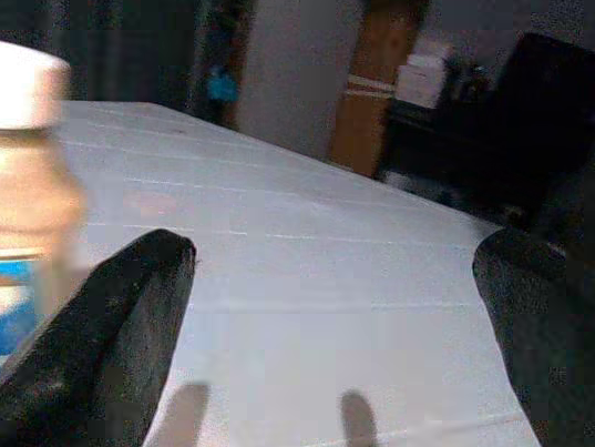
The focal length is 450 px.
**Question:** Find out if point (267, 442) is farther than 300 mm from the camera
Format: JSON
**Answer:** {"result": false}

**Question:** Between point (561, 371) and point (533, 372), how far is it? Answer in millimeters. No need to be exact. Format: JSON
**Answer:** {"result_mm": 8}

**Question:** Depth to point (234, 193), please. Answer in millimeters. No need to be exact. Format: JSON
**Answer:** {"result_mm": 456}

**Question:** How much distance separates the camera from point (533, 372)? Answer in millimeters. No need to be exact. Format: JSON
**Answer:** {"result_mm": 80}

